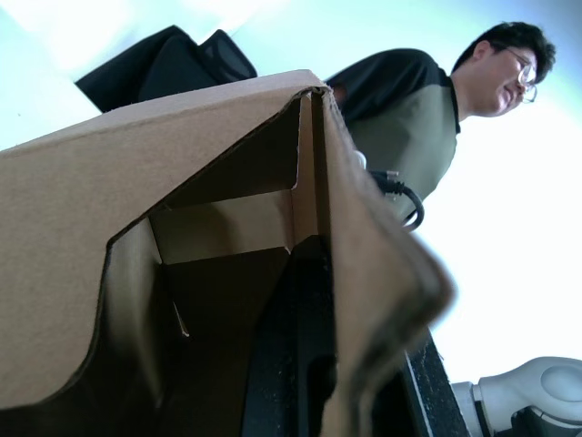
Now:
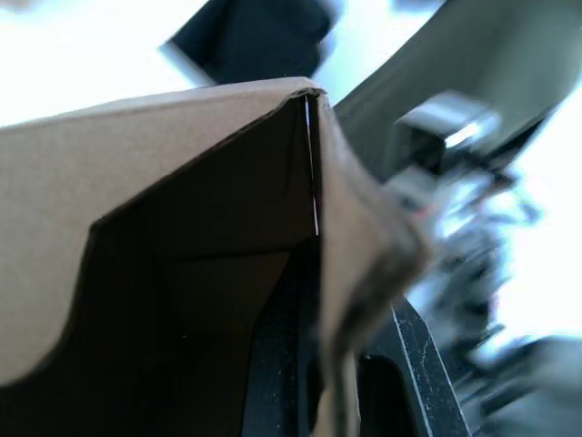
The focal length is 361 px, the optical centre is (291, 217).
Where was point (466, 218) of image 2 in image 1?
hidden
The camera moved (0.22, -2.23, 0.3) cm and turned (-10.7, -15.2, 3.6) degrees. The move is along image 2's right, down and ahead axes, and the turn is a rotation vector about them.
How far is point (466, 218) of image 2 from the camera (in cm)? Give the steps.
Match in image 1: hidden, so can't triangulate
Depth ≈ 22.6 cm
